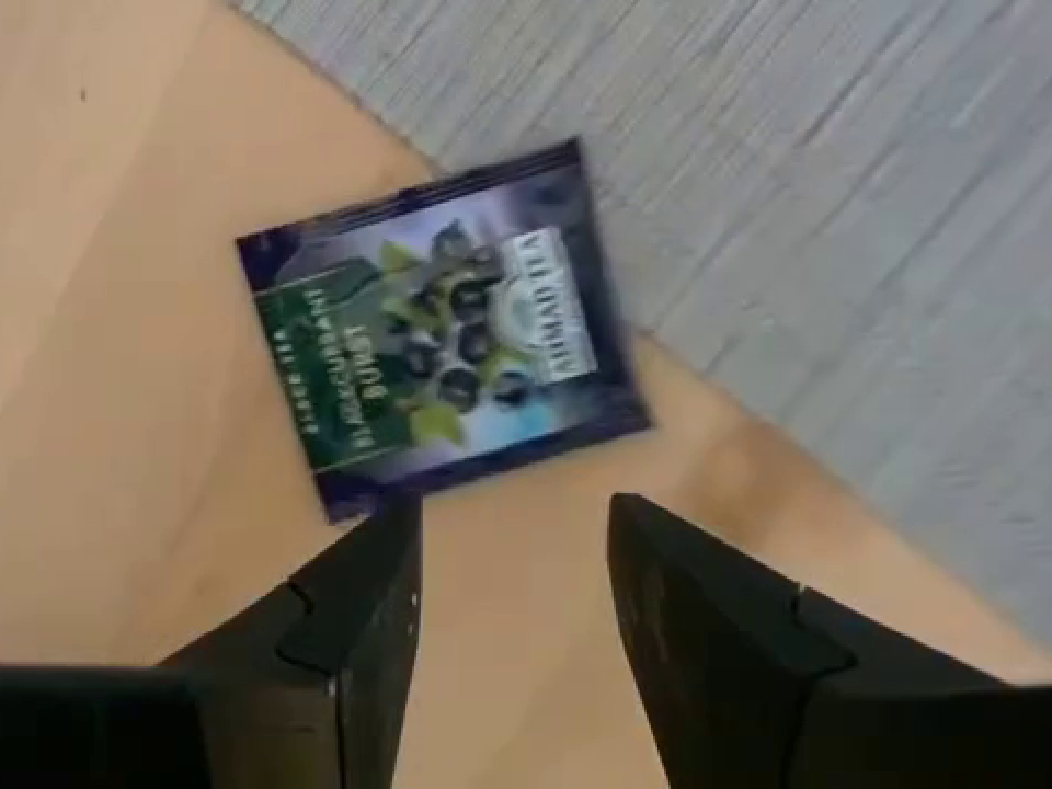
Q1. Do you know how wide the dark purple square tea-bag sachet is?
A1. Around 7.6 centimeters, I'd say.

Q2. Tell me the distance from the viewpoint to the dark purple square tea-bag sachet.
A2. About 15.7 centimeters from the camera.

